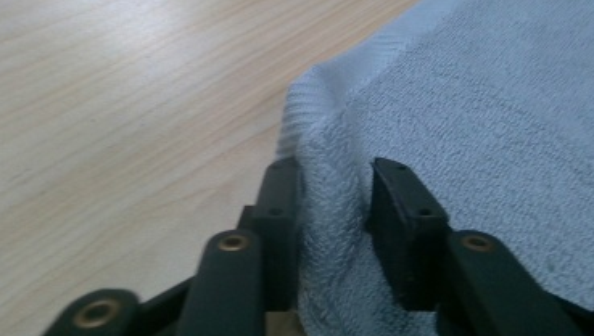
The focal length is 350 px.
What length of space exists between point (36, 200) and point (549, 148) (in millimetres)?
180

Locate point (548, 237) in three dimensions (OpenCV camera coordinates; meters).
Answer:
(0.077, 0.021, 0.106)

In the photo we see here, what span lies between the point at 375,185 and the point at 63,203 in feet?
0.327

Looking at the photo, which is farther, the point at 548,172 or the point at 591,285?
the point at 548,172

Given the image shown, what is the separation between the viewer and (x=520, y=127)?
0.432 ft

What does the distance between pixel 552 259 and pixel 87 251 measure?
0.459 ft

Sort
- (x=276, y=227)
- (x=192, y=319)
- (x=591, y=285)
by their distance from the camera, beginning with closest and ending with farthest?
(x=192, y=319) < (x=276, y=227) < (x=591, y=285)

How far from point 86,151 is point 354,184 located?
9.4cm

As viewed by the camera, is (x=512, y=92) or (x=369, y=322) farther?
(x=512, y=92)

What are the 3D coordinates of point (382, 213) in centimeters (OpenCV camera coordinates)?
(2.2, 1.2, 9.0)

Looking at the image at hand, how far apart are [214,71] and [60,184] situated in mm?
70

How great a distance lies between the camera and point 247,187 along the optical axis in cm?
12.2

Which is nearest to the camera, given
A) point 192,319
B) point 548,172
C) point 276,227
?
point 192,319

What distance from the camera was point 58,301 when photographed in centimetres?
10.1

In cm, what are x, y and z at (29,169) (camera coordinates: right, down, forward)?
(-9.1, 0.1, 11.9)

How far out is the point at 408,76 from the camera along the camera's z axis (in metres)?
0.145

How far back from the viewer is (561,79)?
0.155 meters

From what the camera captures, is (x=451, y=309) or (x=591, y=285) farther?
(x=591, y=285)

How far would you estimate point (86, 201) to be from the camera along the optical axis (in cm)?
11.5

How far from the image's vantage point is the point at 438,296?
0.075 metres

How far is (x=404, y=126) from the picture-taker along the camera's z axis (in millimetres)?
128

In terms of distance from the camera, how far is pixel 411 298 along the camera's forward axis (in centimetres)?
7.7

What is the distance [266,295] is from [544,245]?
87 mm
